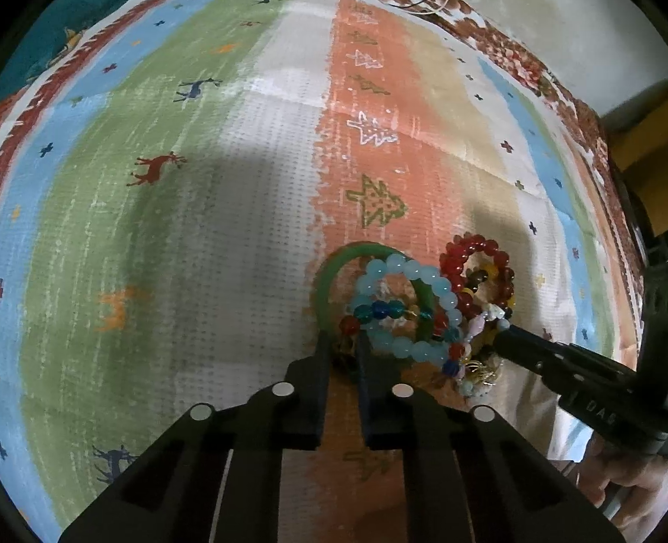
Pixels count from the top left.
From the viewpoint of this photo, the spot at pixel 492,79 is 35.5 centimetres away.
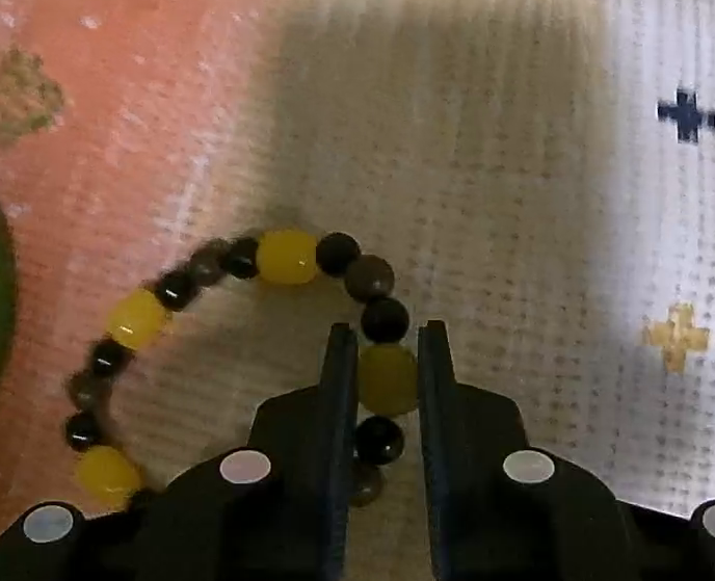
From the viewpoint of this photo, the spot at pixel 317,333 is 14.2 centimetres away.
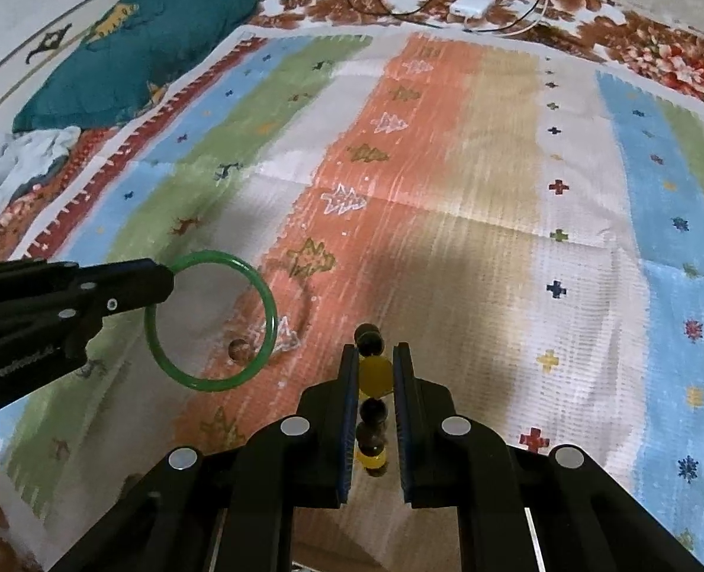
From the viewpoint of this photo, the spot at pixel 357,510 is 18.6 centimetres away.
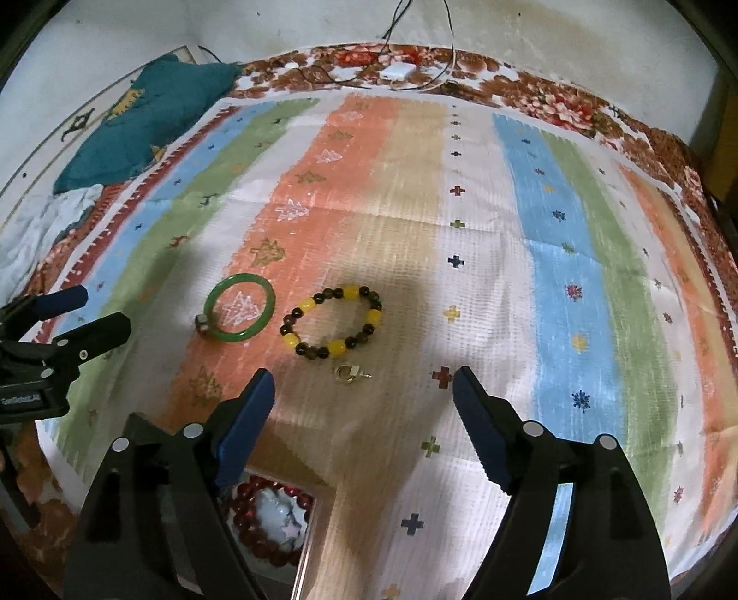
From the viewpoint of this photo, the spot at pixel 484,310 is 23.8 centimetres away.
